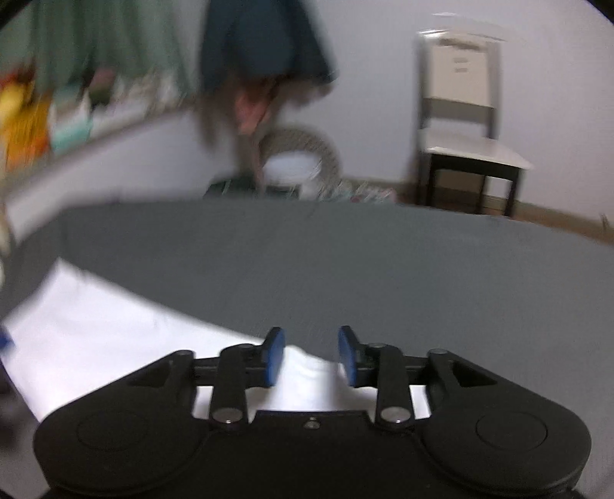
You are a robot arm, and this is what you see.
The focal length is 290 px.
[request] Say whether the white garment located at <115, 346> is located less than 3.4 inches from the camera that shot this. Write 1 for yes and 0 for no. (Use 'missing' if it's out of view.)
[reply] 0
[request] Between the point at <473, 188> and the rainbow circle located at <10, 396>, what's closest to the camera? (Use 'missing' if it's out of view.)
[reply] missing
